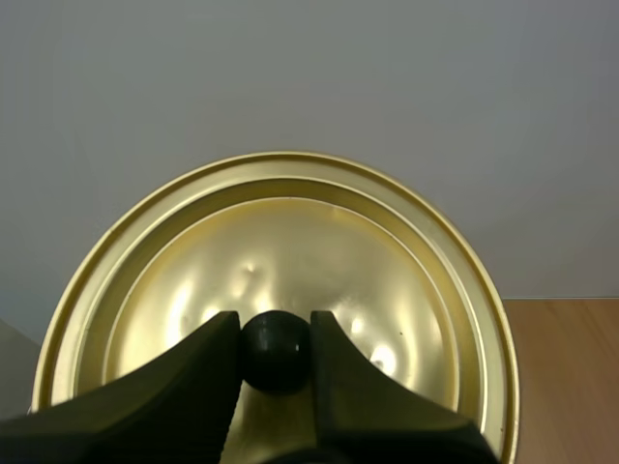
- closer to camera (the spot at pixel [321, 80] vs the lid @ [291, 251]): lid @ [291, 251]
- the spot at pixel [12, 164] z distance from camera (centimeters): 27.3
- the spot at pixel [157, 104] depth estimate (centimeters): 23.5
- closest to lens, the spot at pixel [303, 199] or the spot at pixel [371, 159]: spot at pixel [303, 199]
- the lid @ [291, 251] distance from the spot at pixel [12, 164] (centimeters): 24.8
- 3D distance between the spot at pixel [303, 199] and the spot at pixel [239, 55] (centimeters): 10.3
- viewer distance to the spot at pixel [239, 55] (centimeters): 21.0
